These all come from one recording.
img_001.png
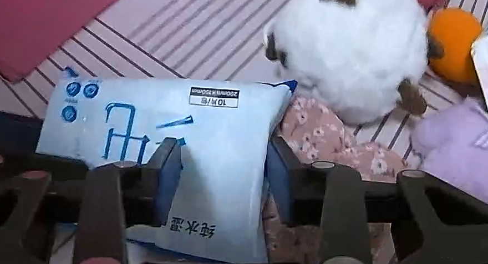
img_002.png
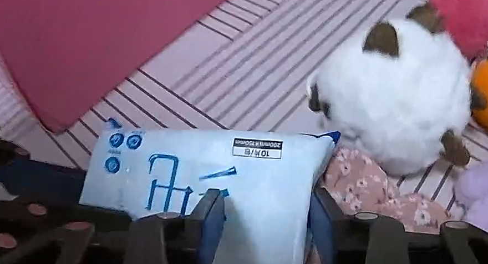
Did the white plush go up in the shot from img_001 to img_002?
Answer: No
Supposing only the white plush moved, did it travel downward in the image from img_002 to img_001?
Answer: No
